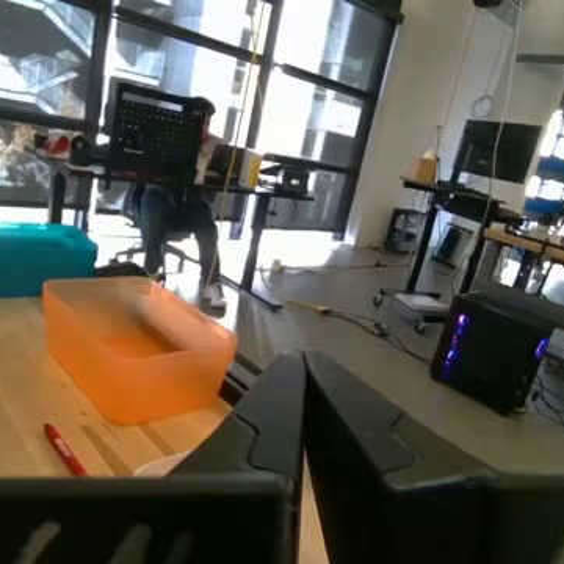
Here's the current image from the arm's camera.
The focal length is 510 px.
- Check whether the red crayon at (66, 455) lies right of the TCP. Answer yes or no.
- No
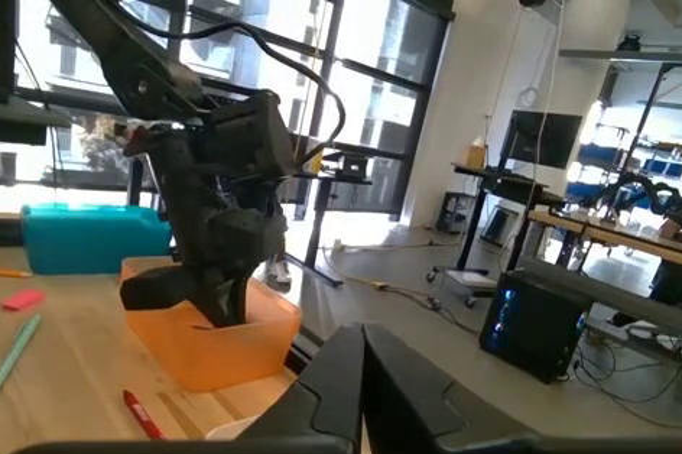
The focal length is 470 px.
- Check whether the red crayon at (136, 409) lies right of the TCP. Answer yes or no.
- No
